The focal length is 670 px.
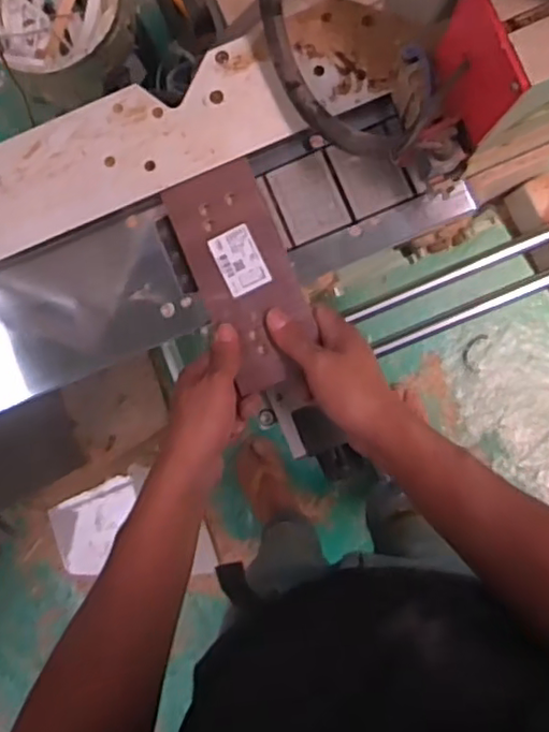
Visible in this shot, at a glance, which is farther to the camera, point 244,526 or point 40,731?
point 244,526

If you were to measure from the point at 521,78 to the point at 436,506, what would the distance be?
12.19 inches

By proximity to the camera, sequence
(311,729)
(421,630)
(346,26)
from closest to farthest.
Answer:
(311,729)
(421,630)
(346,26)

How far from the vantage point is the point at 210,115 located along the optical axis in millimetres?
620

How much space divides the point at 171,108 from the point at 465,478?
422mm

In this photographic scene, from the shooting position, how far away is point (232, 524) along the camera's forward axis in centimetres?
162.2

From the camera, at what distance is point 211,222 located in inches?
25.08

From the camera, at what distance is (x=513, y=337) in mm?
1558

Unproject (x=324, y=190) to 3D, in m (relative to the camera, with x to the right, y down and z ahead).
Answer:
(0.050, -0.173, 0.645)

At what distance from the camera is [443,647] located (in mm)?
415

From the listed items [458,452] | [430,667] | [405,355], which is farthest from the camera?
[405,355]

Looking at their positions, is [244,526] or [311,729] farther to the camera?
[244,526]

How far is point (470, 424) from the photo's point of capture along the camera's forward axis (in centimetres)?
150.8

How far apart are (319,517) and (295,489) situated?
3.14 inches

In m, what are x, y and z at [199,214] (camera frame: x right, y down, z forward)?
(-0.073, -0.148, 0.636)

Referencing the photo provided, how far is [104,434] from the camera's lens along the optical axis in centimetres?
155.9

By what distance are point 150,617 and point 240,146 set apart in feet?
1.352

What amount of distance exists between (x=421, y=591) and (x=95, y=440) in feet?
3.890

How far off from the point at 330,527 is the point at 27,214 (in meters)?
1.127

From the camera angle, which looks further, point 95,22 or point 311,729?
point 95,22

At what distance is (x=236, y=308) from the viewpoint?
2.068 ft

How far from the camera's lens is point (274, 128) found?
0.618 m

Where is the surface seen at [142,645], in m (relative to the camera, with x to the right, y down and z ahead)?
(-0.093, 0.192, 0.490)
